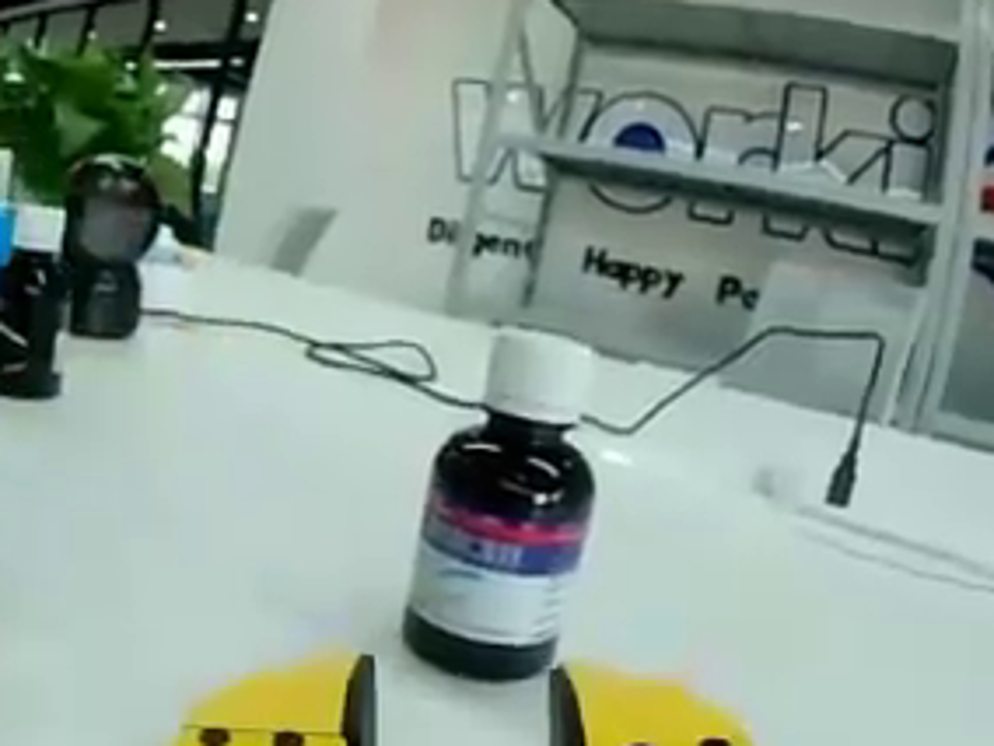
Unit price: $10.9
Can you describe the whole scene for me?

I'm looking across a white table at a dark bottle with a white cap and a red, blue and white label, with my yellow gripper jaws open just in front of it. A thin black cable runs behind the bottle, and some dark objects and a green plant are on the left. In the background there's a pale wall with large outlined letters and smaller dark words, partly behind a grey shelf frame.

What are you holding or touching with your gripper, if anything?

Nothing; the jaws look open and empty.

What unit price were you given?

$10.9

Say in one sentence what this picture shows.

A dark bottle with a white cap stands on a white table in front of my open yellow gripper.

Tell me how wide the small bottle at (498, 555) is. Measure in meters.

0.046 m

